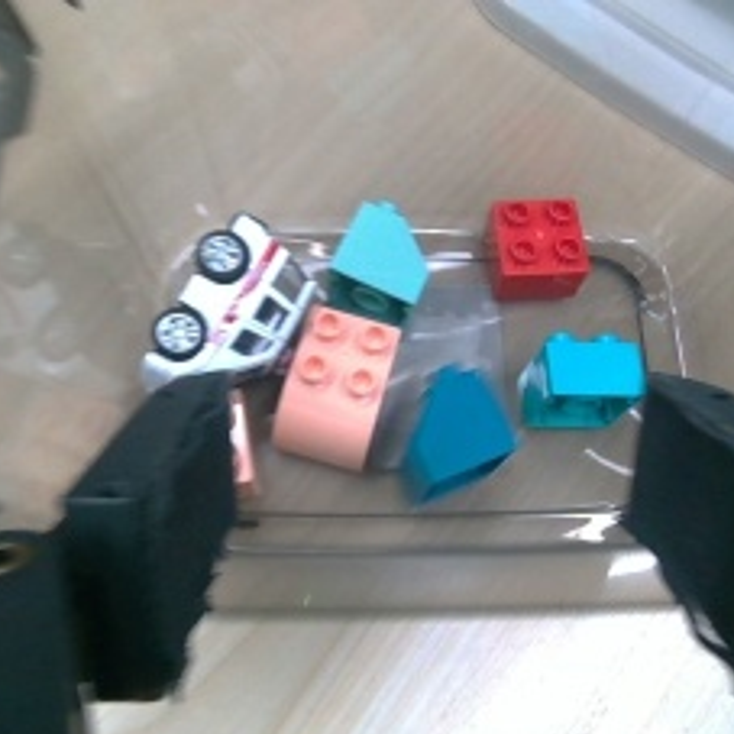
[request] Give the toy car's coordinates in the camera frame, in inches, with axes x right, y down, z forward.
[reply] -1.8, -1.1, 8.6
